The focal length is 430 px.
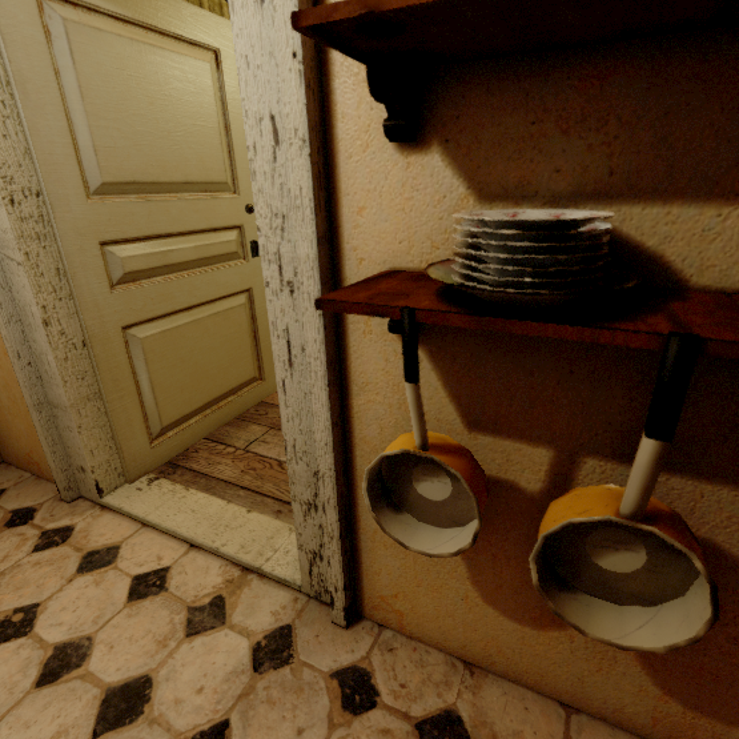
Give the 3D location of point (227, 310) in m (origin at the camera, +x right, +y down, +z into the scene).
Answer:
(-0.80, -0.34, 2.44)

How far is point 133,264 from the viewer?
1920 mm

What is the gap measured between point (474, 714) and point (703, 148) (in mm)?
1399

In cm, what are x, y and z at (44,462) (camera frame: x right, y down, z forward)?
(-156, 44, 216)

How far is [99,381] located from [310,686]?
1448mm

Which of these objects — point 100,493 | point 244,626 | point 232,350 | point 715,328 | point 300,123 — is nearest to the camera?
point 715,328

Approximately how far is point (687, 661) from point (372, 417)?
90 cm

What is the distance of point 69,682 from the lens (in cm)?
133

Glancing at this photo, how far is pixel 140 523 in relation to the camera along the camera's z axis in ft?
6.25

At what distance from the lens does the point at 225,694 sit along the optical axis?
4.15ft

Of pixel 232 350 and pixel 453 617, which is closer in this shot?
pixel 453 617

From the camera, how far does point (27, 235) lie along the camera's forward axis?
159 cm

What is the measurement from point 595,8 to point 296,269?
74 centimetres

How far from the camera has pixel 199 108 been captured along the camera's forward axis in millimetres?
2062

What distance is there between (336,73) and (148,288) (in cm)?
152

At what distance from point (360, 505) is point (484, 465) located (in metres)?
0.42

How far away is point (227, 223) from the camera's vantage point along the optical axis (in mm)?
2336

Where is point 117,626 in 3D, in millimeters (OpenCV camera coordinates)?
(-815, 833, 1477)

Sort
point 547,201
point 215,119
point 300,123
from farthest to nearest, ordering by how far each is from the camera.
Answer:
point 215,119
point 300,123
point 547,201

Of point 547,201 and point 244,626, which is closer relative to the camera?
point 547,201

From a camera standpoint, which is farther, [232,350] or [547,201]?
[232,350]

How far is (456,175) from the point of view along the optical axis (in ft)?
2.61

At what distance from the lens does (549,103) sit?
2.24 ft
